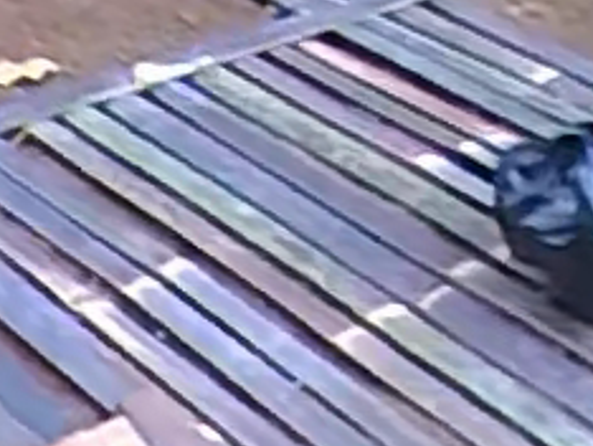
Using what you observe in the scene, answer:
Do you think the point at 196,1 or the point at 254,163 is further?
the point at 196,1

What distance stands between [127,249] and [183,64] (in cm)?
27.7

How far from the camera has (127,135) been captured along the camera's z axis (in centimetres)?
115.4

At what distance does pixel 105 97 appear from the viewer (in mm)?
1216

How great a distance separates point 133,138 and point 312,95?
0.632 ft

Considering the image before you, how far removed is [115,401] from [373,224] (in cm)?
30.3

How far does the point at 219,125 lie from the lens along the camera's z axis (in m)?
1.214

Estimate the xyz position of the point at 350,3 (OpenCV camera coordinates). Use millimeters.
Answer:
(52, -212, 1415)

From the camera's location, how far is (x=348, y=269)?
103.9 cm

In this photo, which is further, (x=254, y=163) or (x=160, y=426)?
(x=254, y=163)

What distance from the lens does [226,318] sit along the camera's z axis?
980mm

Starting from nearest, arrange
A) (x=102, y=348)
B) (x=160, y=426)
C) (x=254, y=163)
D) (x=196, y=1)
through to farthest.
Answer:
1. (x=160, y=426)
2. (x=102, y=348)
3. (x=254, y=163)
4. (x=196, y=1)

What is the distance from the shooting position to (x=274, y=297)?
1006 mm

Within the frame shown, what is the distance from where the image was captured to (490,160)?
1.177 meters

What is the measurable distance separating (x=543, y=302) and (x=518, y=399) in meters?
0.113

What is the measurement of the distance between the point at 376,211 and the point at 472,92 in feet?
0.802

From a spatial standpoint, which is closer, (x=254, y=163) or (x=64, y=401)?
(x=64, y=401)

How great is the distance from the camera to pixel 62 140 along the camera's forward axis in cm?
115.6

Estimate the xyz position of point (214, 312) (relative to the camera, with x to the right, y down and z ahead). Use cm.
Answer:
(-5.7, 6.2, 98.5)

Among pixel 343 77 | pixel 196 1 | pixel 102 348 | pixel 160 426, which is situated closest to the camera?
pixel 160 426

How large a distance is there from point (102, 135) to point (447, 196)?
10.97 inches

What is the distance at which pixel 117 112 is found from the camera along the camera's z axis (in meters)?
1.204

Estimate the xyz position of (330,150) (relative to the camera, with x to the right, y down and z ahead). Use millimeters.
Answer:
(27, -59, 1187)
